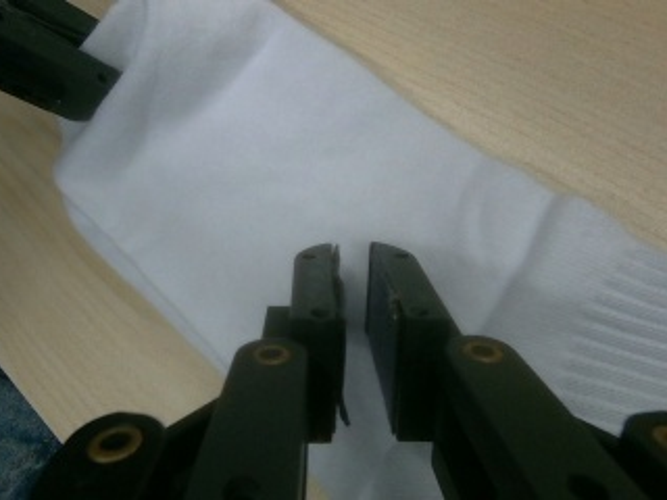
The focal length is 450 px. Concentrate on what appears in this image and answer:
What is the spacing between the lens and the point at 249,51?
136 millimetres

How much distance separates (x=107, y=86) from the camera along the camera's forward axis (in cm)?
14.1

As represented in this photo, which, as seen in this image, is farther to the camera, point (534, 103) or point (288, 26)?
point (288, 26)

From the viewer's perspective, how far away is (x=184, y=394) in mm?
131

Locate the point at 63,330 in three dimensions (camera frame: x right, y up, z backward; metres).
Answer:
(-0.090, -0.027, -0.146)

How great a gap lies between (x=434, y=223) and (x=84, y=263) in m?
0.113

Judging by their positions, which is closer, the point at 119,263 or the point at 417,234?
the point at 417,234

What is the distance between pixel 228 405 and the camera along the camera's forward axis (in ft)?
0.169

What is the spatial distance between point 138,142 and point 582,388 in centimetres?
14.1

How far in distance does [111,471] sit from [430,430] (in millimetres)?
47

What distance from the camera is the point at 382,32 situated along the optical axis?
12.5cm

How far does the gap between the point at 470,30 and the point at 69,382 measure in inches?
6.27

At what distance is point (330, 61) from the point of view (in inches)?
5.07

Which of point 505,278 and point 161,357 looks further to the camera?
point 161,357

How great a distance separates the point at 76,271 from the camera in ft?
0.483

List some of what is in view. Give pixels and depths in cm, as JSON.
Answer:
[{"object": "sock", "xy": [284, 157], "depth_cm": 12.9}]

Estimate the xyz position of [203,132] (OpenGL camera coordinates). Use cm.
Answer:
(-4.0, 3.6, -13.7)

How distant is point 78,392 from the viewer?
0.465 feet
